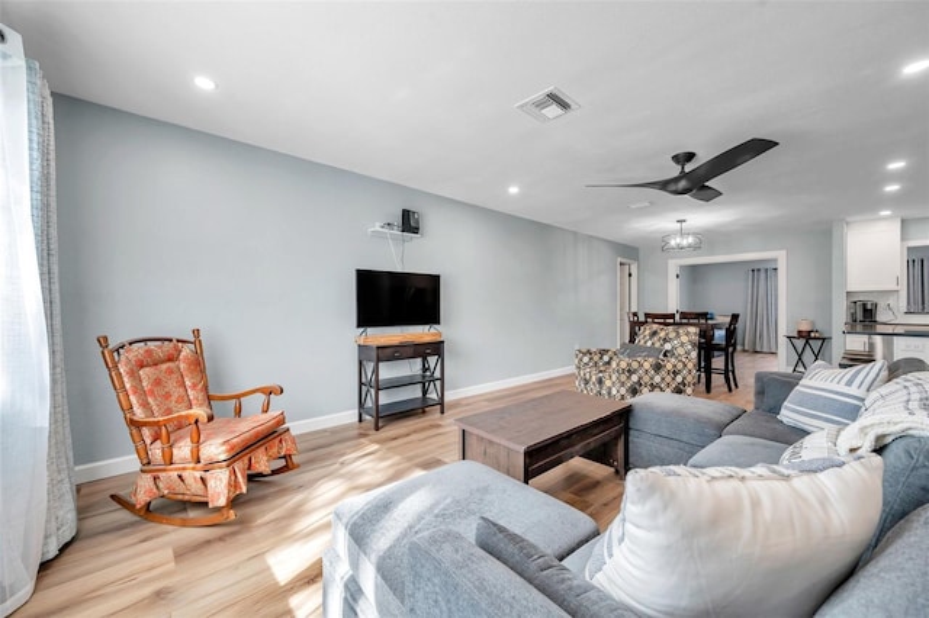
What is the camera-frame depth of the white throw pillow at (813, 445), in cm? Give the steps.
Edges: (779, 460), (838, 453)
Actual span parallel to the image plane ≈ 19.8 cm
Span in pixels = √((838 − 779)² + (460 − 453)²) = 59 px
Focal length ≈ 390 px
Distance = focal length × actual span ÷ span in pixels = 390 × 19.8 ÷ 59 = 130.9 cm
